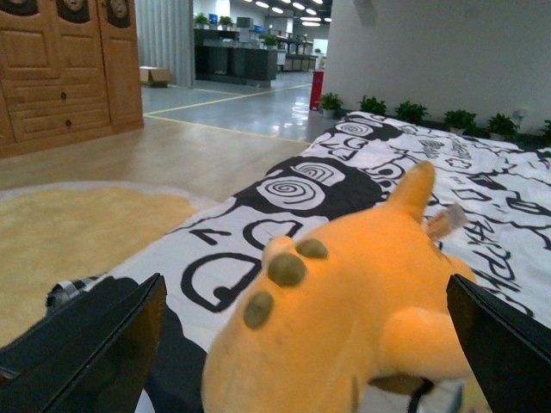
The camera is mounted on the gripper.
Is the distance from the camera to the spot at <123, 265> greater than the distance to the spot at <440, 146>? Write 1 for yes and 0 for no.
0
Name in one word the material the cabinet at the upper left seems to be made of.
Wood
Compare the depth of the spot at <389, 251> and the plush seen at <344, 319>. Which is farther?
the spot at <389, 251>
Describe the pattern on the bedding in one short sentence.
It has black and white areas with letters, spirals and doodle-like shapes.
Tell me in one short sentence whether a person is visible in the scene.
No, there is no person visible.
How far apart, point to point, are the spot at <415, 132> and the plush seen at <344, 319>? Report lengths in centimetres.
114 cm
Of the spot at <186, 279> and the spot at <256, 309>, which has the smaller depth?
the spot at <256, 309>
